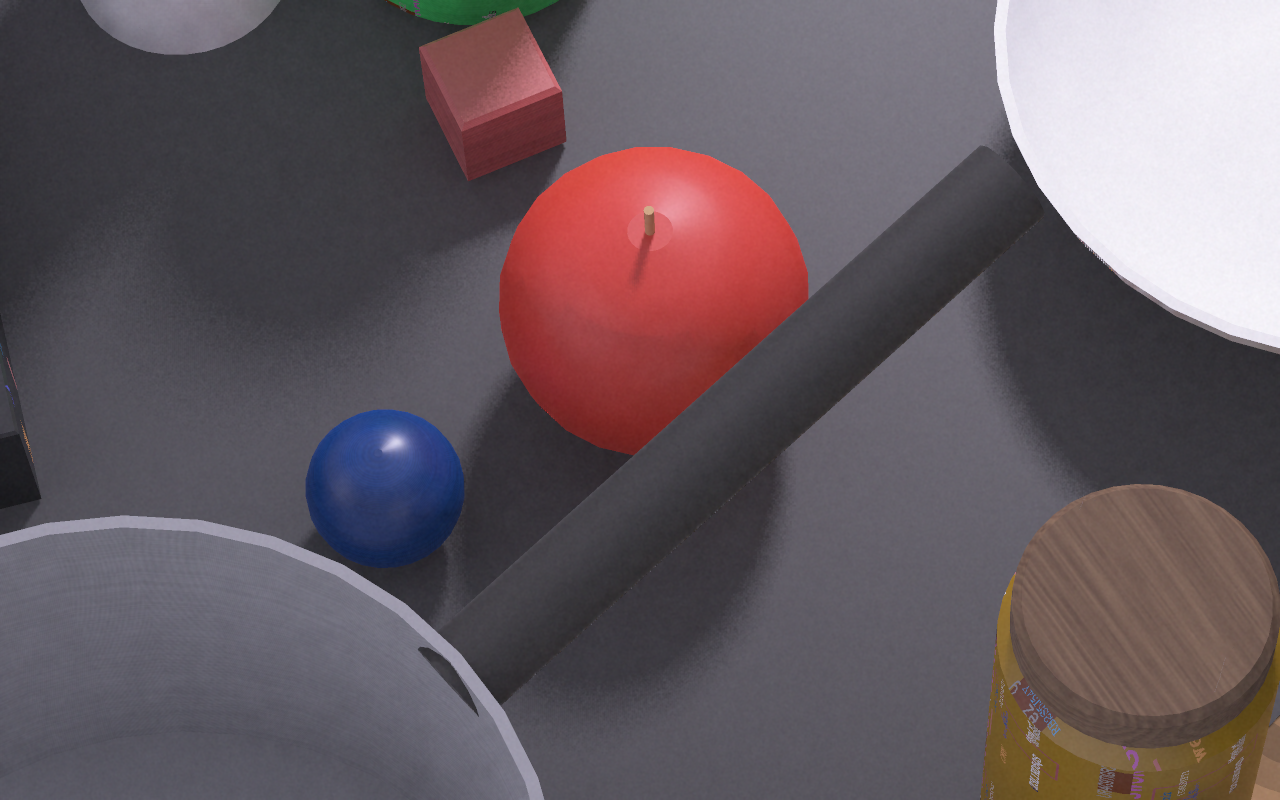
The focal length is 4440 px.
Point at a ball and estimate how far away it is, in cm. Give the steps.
Location: (385, 488)
Edge pixels: (308, 507), (461, 469)
Apparent size = √((461 − 308)² + (507 − 469)²) = 158 px
Real size ≈ 3.9 cm
Depth = focal length × real size ÷ apparent size = 4440 × 3.9 ÷ 158 = 109.6 cm
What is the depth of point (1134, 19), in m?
1.178
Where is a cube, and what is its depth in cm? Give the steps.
Location: (493, 94)
Edge pixels: (467, 28), (520, 159)
Apparent size = √((520 − 467)² + (159 − 28)²) = 141 px
Real size ≈ 3.7 cm
Depth = focal length × real size ÷ apparent size = 4440 × 3.7 ÷ 141 = 116.5 cm
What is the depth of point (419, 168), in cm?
117.6
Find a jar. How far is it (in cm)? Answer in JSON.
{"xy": [1134, 654], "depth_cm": 94.9}
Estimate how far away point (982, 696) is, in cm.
110.2
